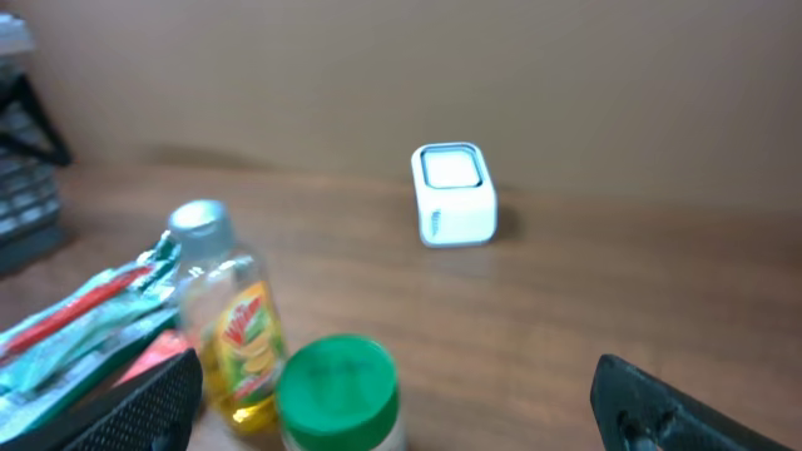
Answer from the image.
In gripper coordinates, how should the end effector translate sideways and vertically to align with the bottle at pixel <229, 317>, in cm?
Left 10.0 cm and down 8.0 cm
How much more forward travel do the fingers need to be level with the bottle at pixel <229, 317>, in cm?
12.4 cm
